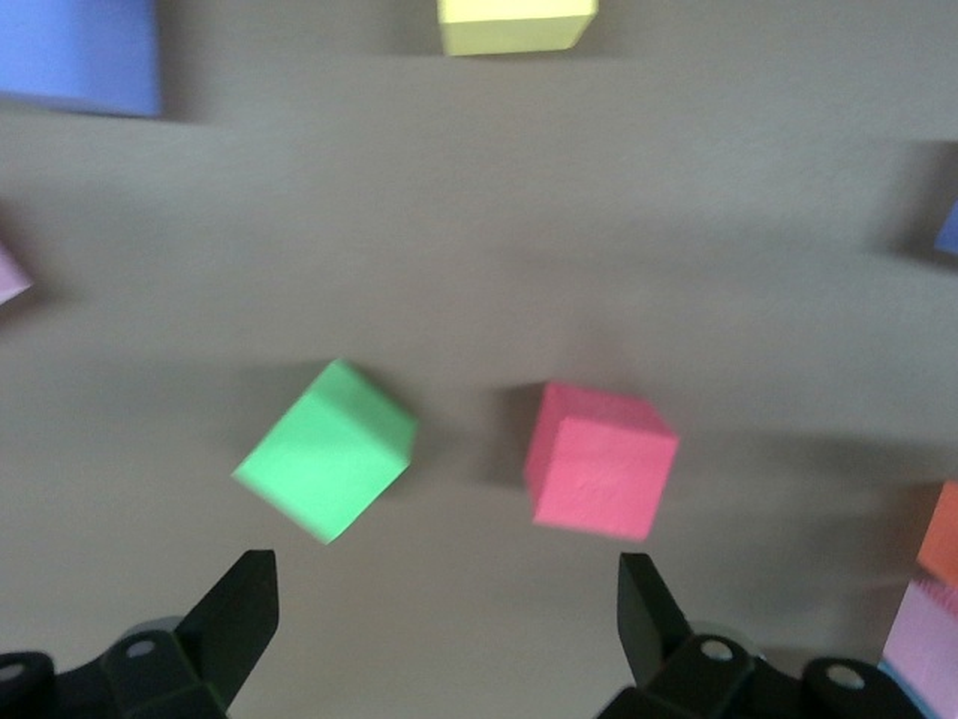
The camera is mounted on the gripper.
**Question:** In which direction and by how much should the end effector translate sideways to align with the loose red block at 600,459? Give it in mm.
**Answer:** right by 70

**Question:** Still short of the loose red block at 600,459 after the jaws advance 240 mm straight ahead? Reply YES or NO.
**Answer:** NO.

